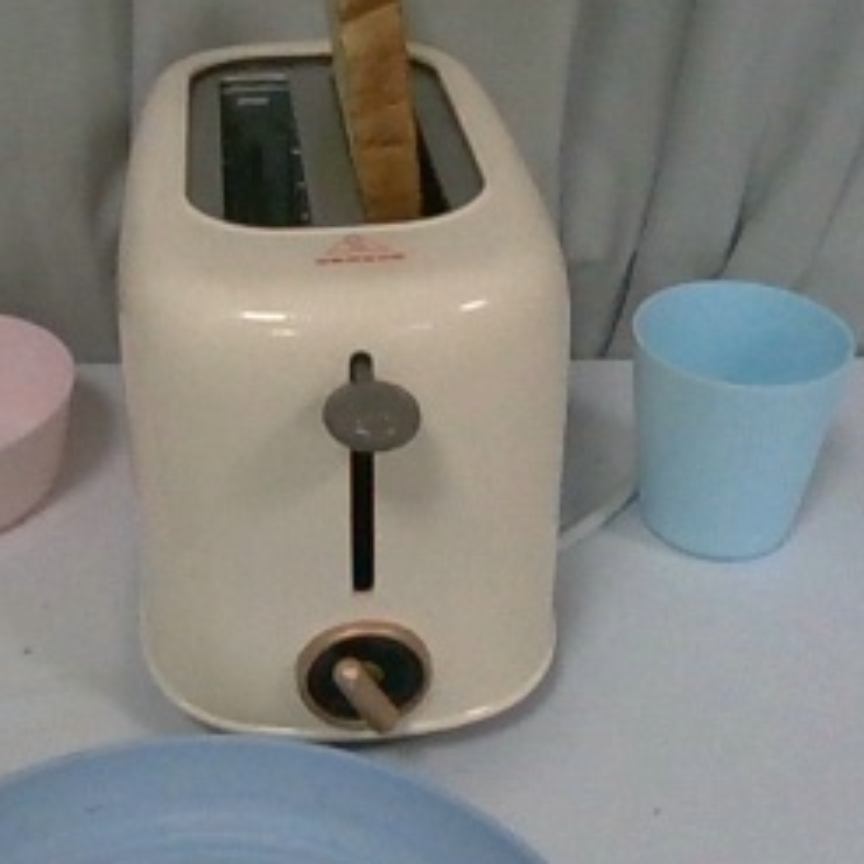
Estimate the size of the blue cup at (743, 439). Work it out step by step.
Real size ~ 10.3 cm
Opposite edges: (743, 281), (743, 557)
Size in the image = 557 - 281 = 276 px
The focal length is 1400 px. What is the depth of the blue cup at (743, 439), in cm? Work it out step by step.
Depth = focal length * real size / size in the image = 1400 * 10.3 / 276 = 52.2 cm
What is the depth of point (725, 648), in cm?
47.6
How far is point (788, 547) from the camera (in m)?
0.522
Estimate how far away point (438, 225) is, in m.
0.396
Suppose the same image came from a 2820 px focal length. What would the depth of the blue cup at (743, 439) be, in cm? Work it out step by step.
Depth = focal length * real size / size in the image = 2820 * 10.3 / 276 = 105.2 cm
